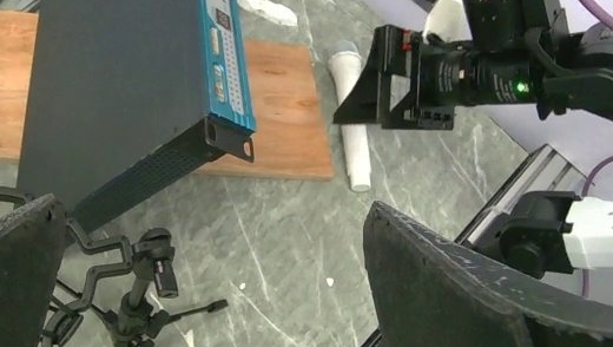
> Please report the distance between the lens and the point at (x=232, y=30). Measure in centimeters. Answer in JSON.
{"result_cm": 38.2}
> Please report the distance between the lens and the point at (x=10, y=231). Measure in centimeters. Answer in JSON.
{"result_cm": 10.6}
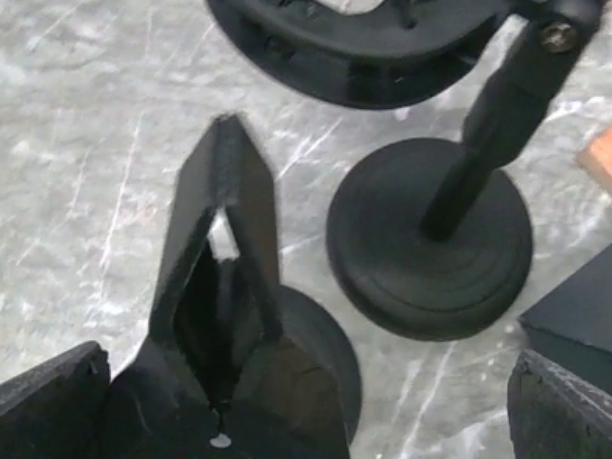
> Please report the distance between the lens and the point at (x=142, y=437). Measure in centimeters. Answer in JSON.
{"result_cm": 12.6}
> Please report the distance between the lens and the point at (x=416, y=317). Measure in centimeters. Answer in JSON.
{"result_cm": 33.0}
